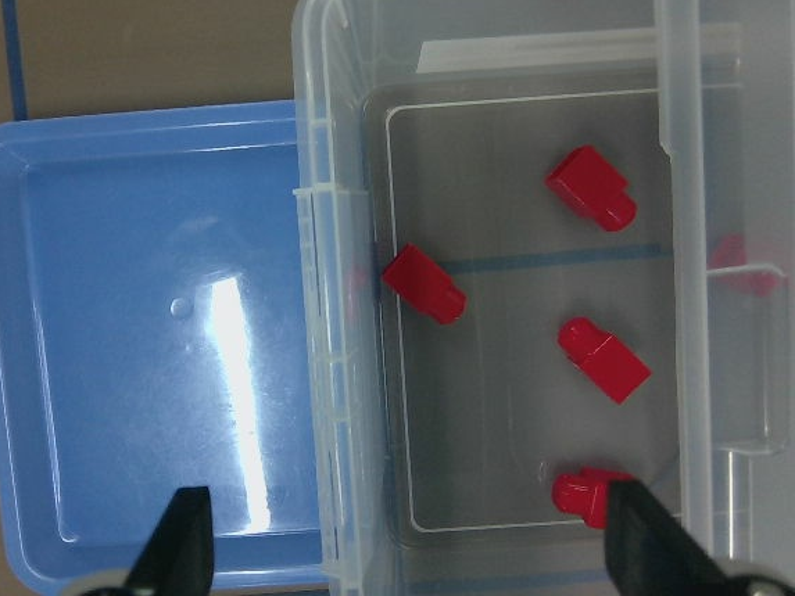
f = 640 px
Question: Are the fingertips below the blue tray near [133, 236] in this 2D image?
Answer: yes

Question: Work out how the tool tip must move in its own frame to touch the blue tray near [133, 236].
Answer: 17.3cm left, then 4.4cm up, then 30.6cm forward

